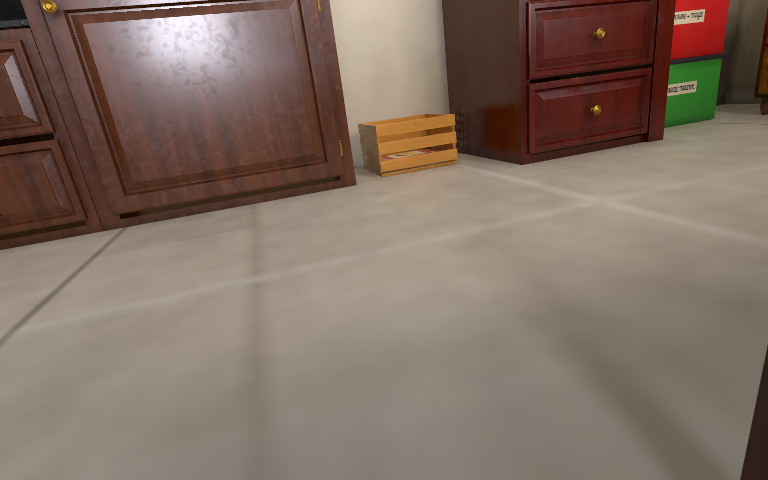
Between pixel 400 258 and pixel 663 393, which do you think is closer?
pixel 663 393

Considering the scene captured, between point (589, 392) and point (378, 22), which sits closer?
point (589, 392)

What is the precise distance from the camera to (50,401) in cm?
53.2

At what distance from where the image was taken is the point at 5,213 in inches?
51.00

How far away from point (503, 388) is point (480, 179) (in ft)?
3.513

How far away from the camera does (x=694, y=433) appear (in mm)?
368

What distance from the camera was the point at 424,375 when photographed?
1.604 ft

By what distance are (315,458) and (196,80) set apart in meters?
1.306

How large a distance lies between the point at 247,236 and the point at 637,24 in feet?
5.140

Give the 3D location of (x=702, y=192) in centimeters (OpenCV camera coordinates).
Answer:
(76.3, -11.4, 100.2)

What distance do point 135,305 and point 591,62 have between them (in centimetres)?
163.1

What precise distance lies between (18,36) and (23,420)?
1229 mm

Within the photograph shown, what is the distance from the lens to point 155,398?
1.677ft

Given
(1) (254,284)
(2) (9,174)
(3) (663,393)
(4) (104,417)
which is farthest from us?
(2) (9,174)

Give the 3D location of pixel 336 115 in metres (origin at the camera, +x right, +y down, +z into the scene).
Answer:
(-0.172, -0.452, 1.517)

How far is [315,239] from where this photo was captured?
1.031 m

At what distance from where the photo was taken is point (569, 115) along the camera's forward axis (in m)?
1.557

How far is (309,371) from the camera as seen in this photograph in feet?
1.719

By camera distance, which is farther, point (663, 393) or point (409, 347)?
point (409, 347)

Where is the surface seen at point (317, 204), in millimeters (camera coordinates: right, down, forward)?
(-221, -118, 1387)

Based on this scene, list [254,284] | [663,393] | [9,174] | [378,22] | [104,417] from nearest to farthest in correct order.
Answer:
[663,393] < [104,417] < [254,284] < [9,174] < [378,22]

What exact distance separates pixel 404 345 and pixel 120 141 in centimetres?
125.1

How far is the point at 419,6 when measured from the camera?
74.60 inches
